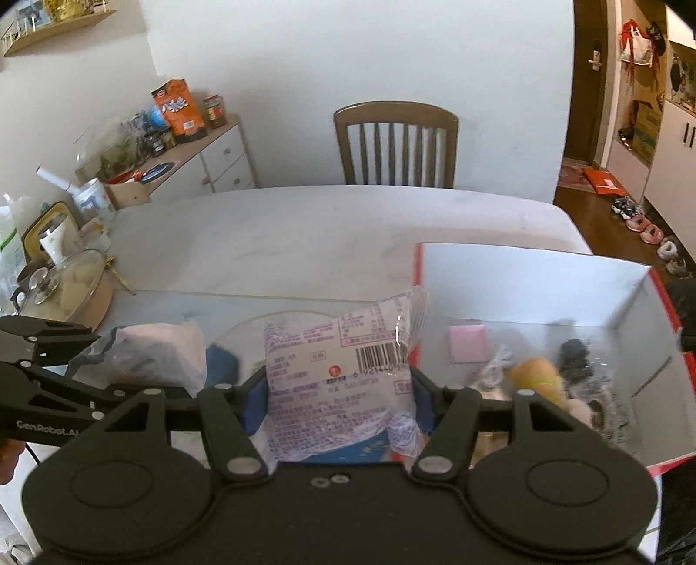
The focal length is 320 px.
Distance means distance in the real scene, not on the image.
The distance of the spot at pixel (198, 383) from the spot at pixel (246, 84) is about 128.5 cm.
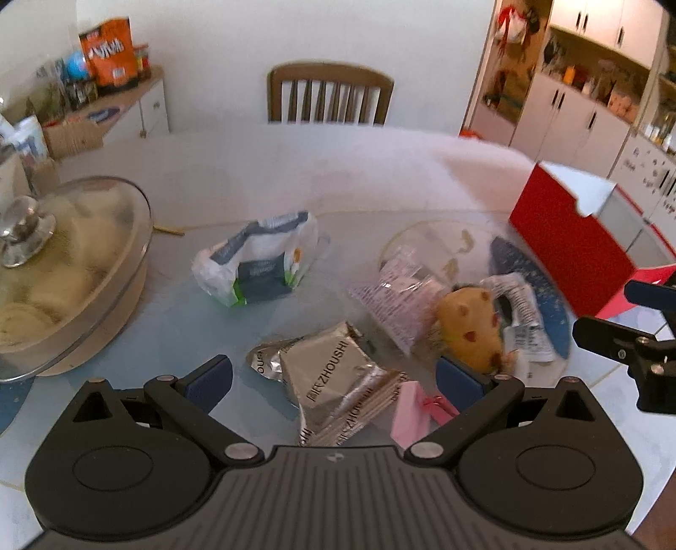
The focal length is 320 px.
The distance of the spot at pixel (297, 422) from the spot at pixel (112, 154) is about 58.3 cm.
